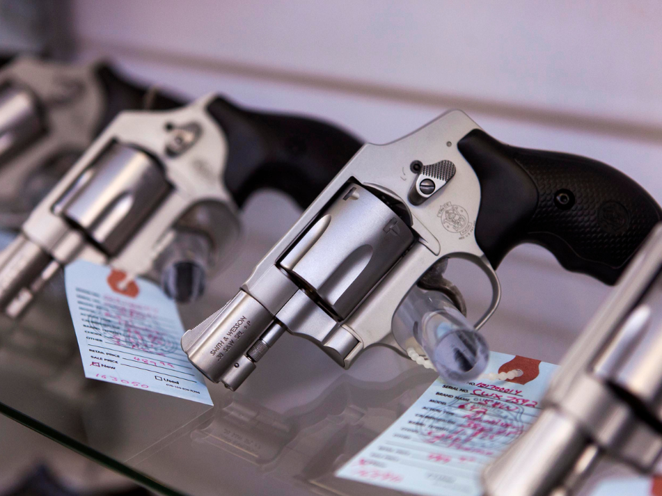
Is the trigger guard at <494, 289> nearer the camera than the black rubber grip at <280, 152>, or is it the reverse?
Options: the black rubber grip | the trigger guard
the trigger guard
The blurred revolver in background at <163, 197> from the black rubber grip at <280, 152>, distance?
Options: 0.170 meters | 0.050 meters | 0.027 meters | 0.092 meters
0.050 meters
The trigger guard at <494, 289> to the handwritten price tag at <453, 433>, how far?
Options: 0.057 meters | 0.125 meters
0.057 meters
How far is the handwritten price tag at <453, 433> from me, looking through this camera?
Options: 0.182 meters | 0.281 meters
0.281 meters
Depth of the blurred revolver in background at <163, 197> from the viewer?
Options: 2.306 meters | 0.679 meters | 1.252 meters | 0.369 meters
0.369 meters
